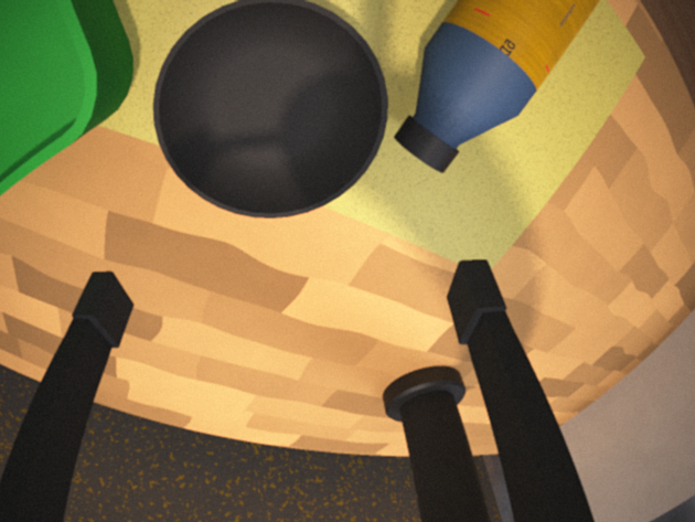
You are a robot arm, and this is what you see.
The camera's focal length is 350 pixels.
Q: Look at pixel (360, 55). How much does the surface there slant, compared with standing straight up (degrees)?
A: 32°
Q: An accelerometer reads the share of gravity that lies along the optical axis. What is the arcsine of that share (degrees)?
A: 51°
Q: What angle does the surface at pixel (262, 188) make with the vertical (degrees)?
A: 46°
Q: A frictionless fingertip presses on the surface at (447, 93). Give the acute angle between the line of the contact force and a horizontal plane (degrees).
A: 42°
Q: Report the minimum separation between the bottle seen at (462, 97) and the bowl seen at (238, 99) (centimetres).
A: 0.5 cm
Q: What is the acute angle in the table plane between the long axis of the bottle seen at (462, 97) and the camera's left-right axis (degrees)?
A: 58°
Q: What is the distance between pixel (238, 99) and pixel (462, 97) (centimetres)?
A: 10.5 cm
